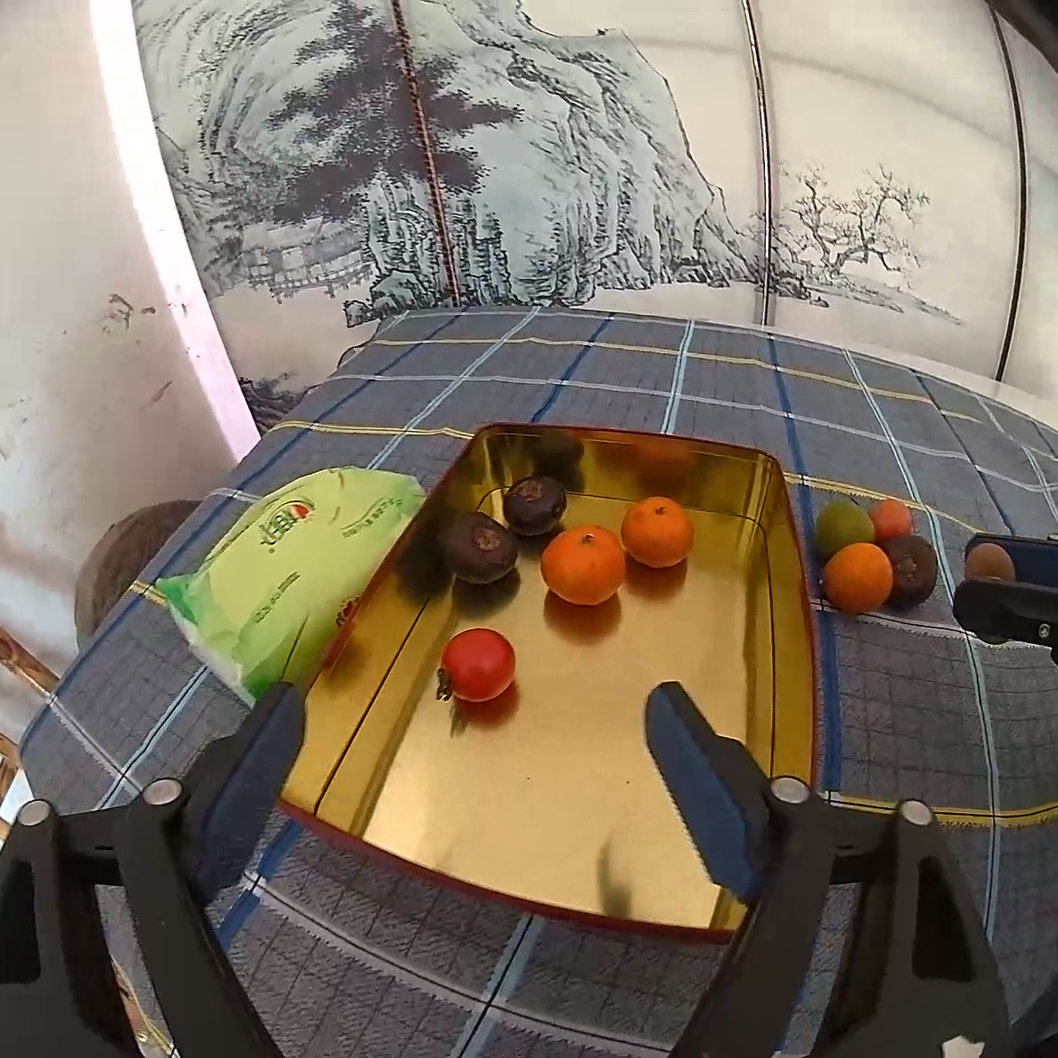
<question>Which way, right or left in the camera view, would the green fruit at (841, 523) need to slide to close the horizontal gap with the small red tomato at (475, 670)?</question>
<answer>Left.</answer>
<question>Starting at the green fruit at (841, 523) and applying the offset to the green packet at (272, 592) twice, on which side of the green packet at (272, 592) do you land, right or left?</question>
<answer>Left.</answer>
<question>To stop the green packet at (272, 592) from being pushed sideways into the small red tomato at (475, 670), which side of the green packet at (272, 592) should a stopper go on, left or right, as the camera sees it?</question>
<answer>Right.</answer>
